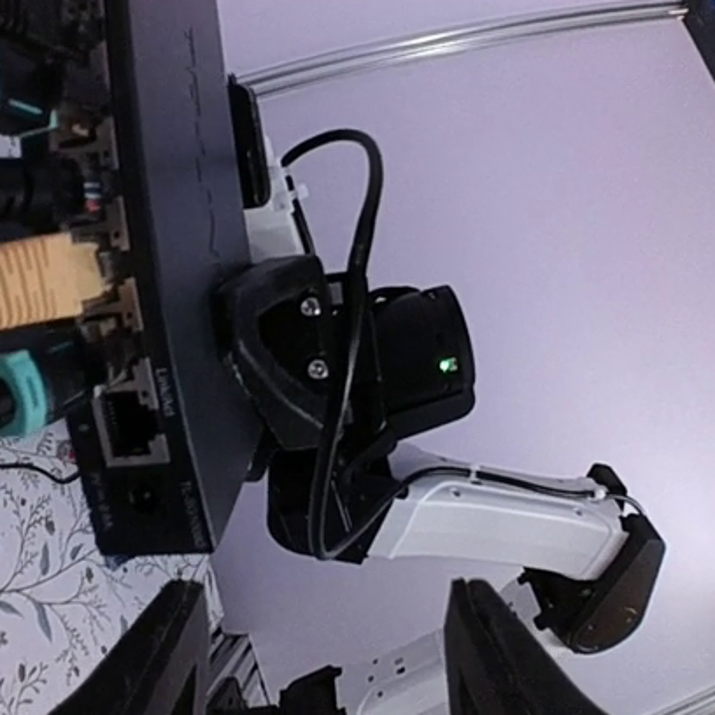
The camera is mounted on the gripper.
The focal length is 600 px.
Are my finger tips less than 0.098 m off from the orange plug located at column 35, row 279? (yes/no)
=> yes
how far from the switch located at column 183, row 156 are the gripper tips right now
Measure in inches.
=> roughly 3.8 in
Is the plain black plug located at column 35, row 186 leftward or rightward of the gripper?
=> left
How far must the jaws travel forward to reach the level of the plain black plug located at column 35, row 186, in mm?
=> roughly 17 mm
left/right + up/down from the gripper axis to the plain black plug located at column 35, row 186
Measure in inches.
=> 1.7 in left, 2.7 in up
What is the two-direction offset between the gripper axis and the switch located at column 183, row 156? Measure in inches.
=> 1.3 in left, 2.4 in up
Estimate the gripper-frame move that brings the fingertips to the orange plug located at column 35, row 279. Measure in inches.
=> 1.7 in left, 2.2 in up, 0.4 in forward
